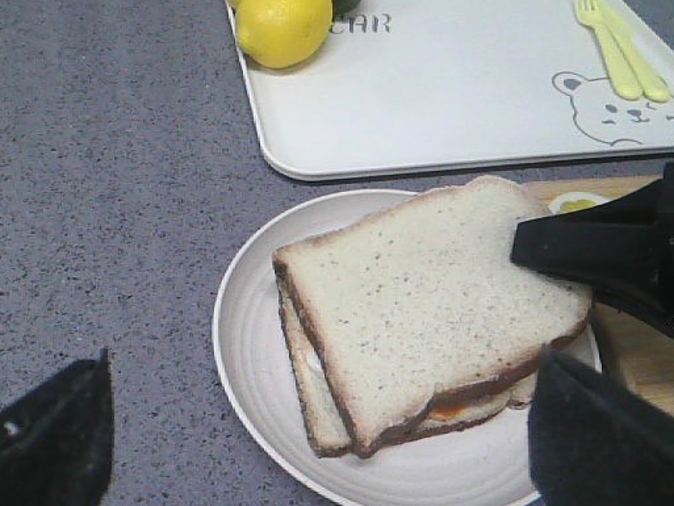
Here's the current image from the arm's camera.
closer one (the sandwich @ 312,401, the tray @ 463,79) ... sandwich
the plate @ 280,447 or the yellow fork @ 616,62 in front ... plate
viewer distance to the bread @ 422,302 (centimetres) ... 31.1
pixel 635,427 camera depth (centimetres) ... 8.0
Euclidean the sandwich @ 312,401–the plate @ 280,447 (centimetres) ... 2.7
